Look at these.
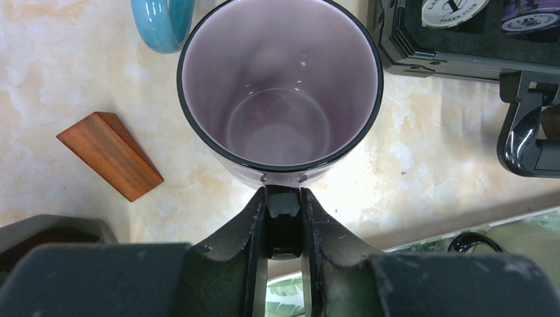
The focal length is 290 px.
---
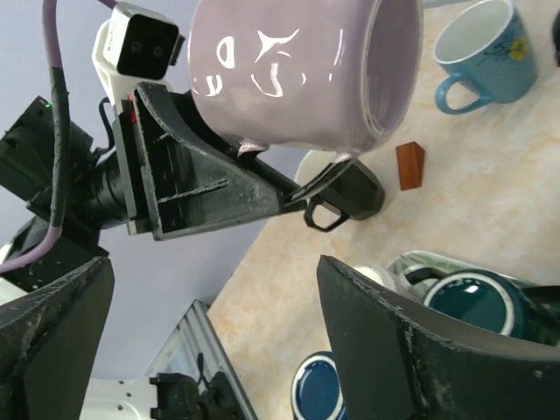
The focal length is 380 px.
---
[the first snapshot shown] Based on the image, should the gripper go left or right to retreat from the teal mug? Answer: right
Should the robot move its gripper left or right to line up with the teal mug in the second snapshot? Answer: right
